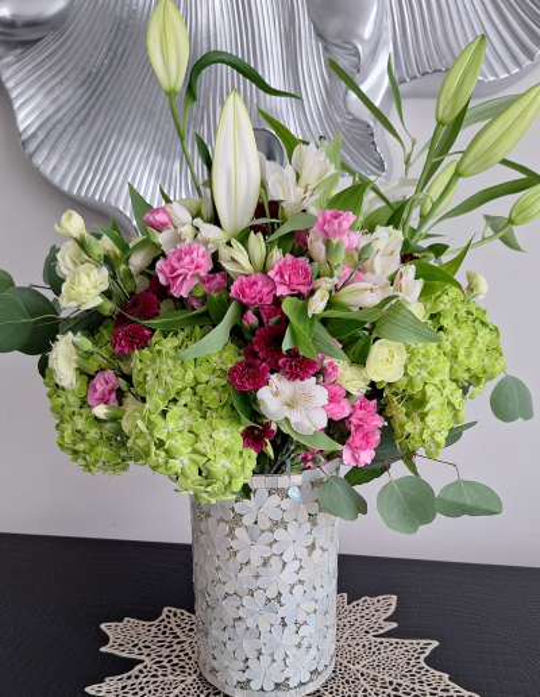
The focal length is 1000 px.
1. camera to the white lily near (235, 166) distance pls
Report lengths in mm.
836
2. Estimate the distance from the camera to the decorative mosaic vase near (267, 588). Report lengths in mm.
937
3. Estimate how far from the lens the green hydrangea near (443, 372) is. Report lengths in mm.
877
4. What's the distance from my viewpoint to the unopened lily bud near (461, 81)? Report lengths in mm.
876
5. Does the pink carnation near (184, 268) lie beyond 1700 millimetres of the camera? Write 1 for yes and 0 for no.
0
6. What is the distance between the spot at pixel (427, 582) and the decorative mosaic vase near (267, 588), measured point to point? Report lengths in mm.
381
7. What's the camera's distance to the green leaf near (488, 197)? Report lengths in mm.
921
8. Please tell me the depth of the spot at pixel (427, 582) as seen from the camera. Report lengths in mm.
1254
